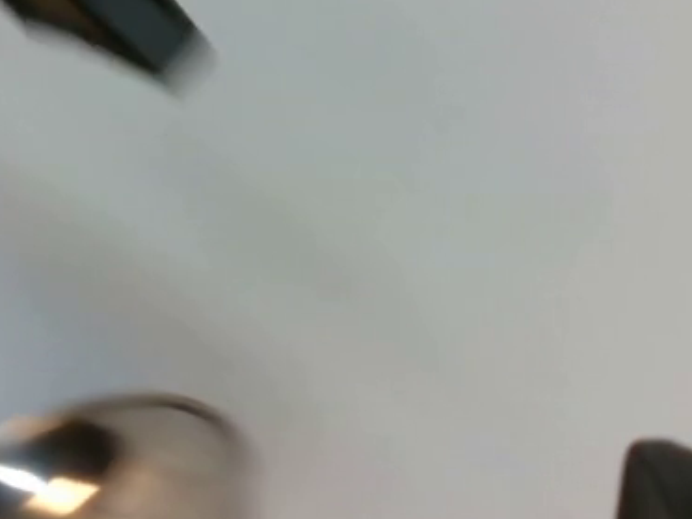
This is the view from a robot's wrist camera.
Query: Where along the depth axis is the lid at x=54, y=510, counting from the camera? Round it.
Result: Approximately 0.45 m.
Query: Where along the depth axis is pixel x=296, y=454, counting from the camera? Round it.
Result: Approximately 0.63 m.
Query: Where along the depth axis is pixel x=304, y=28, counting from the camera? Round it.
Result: Approximately 0.62 m.
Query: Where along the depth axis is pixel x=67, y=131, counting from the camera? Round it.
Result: Approximately 0.73 m.
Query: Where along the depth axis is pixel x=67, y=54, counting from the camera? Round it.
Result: Approximately 0.73 m.
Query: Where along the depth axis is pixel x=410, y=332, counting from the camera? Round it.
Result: Approximately 0.59 m.
